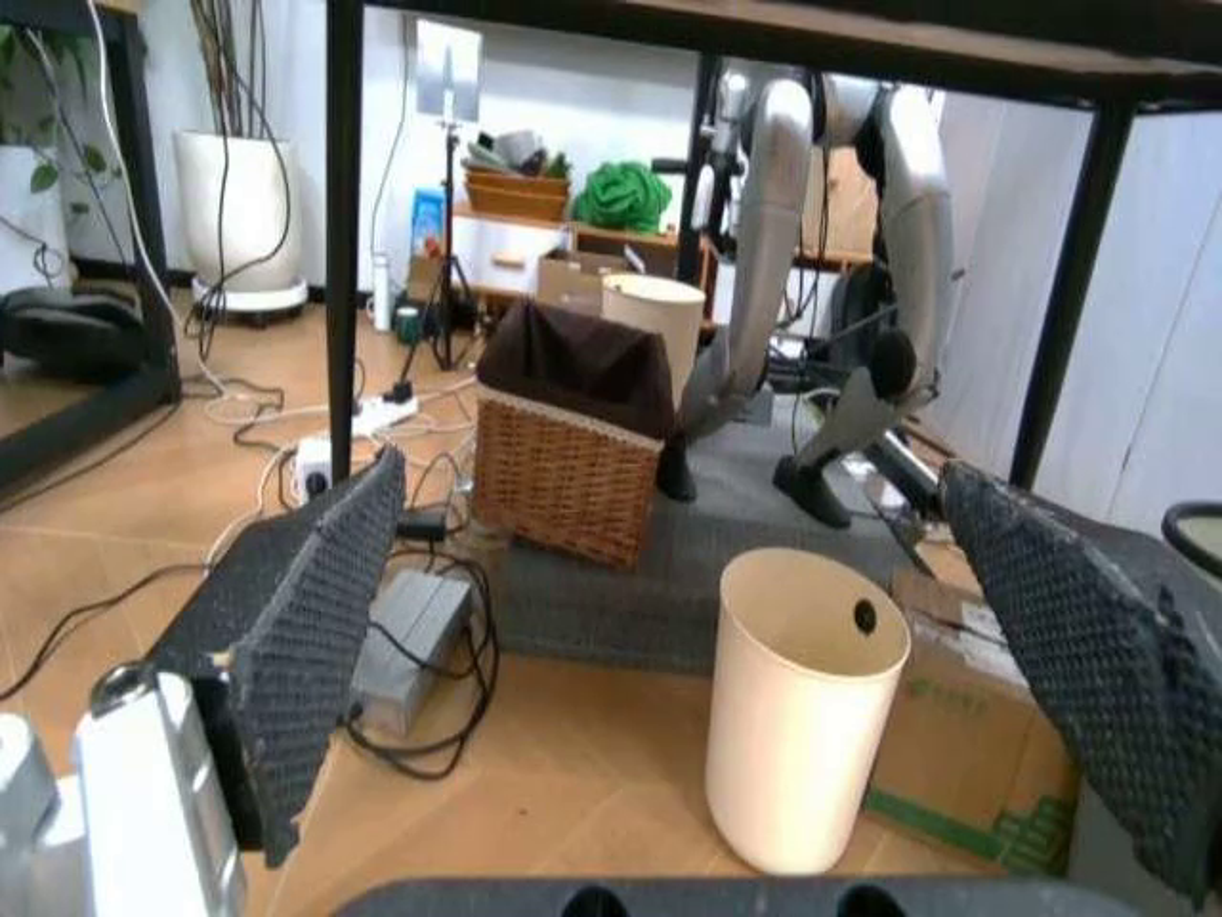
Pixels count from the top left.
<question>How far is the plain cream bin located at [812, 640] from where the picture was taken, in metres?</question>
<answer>approximately 0.855 metres</answer>
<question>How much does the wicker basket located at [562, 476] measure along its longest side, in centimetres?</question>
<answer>approximately 28.8 centimetres</answer>
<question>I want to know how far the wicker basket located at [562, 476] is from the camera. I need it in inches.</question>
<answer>approximately 40.3 inches</answer>
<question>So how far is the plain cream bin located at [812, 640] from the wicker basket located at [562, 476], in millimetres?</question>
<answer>approximately 430 millimetres</answer>
